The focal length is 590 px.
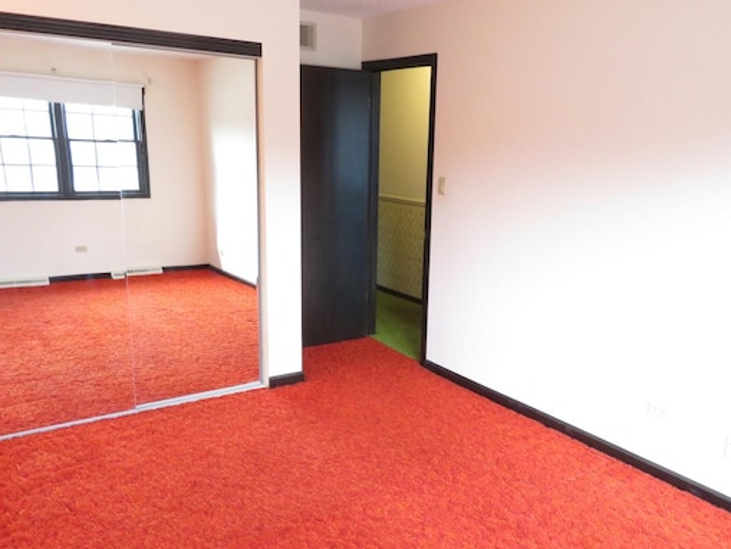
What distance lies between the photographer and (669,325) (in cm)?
271

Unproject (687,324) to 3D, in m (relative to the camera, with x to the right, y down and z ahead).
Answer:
(1.49, 0.23, 2.64)

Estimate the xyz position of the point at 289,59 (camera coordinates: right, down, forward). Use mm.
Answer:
(-456, -1299, 3645)

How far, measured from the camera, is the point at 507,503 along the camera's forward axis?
261 cm

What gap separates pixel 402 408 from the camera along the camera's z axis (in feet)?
11.8

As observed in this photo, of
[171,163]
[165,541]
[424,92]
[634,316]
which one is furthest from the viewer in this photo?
[424,92]

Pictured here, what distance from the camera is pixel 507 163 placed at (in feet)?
11.5

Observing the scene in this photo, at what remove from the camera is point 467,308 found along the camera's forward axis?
392 centimetres

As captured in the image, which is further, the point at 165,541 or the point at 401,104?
the point at 401,104

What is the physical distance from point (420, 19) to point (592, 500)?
10.5 feet

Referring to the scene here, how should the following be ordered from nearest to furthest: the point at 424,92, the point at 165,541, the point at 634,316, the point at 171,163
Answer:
the point at 165,541, the point at 634,316, the point at 171,163, the point at 424,92

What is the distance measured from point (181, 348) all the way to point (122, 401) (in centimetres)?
47

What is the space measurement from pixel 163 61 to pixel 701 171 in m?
2.83

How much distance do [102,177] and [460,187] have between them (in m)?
2.15

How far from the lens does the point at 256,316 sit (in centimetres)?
395

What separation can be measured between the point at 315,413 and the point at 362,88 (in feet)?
8.13

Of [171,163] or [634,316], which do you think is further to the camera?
[171,163]

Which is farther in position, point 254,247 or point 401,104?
point 401,104

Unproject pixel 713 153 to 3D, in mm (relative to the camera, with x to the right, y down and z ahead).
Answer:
(1505, -526, 2484)

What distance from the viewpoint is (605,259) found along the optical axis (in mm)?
2981

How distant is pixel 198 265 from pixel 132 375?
782 millimetres

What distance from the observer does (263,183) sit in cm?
373

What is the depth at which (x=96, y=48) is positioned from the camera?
10.5 ft
